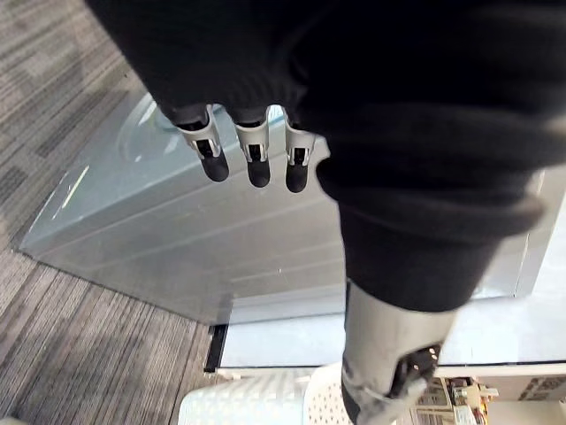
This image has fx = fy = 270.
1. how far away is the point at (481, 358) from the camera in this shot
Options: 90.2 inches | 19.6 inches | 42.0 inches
19.6 inches
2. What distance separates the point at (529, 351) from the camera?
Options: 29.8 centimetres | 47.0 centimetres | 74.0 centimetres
47.0 centimetres
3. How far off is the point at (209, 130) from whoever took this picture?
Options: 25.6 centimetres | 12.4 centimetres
12.4 centimetres
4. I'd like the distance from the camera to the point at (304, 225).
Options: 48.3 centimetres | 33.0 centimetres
33.0 centimetres
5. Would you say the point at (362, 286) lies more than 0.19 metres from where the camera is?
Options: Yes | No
No
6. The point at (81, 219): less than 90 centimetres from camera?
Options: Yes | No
Yes
